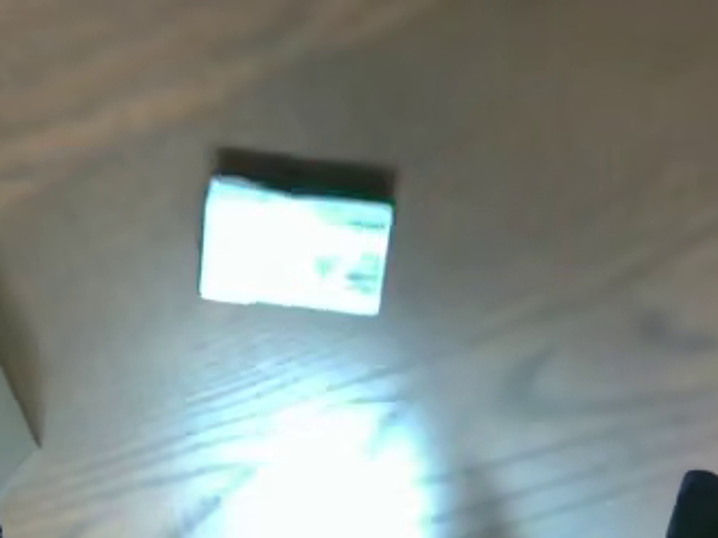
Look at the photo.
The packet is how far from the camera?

32.6cm, roughly.

